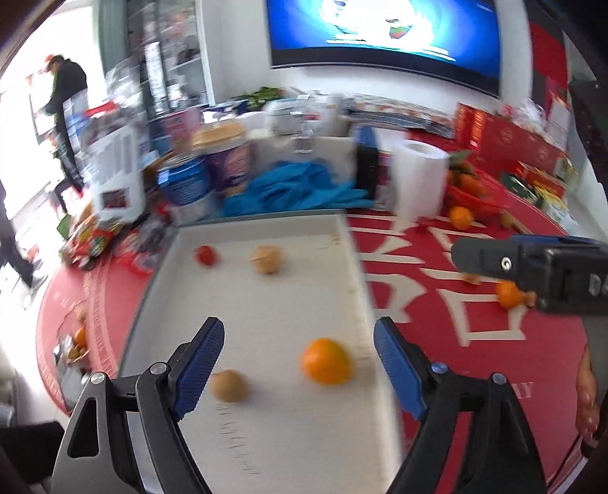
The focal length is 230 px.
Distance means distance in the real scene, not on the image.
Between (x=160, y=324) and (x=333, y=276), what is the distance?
0.186 m

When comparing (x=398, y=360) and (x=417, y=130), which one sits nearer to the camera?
(x=398, y=360)

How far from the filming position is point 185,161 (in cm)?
23.3

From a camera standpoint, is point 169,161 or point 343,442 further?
point 169,161

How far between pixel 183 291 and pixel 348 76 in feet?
6.382

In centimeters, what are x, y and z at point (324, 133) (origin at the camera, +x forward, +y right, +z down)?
(28.8, 3.6, -17.4)

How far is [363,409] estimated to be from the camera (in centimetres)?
14.2

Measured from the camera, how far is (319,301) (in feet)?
0.712

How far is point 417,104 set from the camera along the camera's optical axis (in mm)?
1396

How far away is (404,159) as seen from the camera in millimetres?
254

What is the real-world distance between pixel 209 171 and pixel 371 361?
0.913 feet

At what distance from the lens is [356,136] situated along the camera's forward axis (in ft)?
1.046

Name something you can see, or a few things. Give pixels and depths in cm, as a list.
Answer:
- brown fruit (229,386): 14.5 cm
- small red fruit (206,255): 25.3 cm
- white tray (289,437): 13.0 cm

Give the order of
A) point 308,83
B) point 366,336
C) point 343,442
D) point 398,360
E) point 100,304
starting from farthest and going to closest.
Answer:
point 308,83 → point 100,304 → point 366,336 → point 343,442 → point 398,360

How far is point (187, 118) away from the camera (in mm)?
257

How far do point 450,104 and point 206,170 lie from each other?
2.041m

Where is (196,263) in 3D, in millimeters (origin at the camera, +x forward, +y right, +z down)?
(264, -123, 6)

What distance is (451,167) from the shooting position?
29.7 cm
